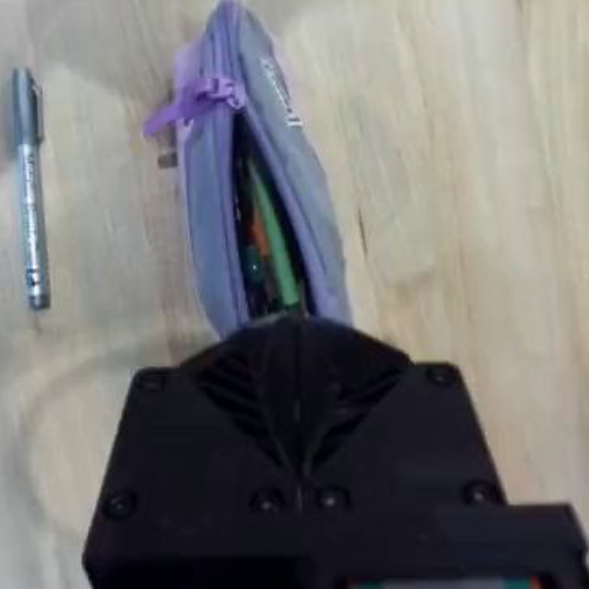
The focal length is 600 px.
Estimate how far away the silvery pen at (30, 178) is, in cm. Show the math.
True span ~ 14.3 cm
Edge pixels: (24, 68), (39, 310)
Apparent span = sqrt((39 - 24)**2 + (310 - 68)**2) = 242 px
Distance = focal length * true span / apparent span = 600 * 14.3 / 242 = 35.5 cm
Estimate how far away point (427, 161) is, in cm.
40.0
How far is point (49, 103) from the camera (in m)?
0.364
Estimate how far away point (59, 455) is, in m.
0.364
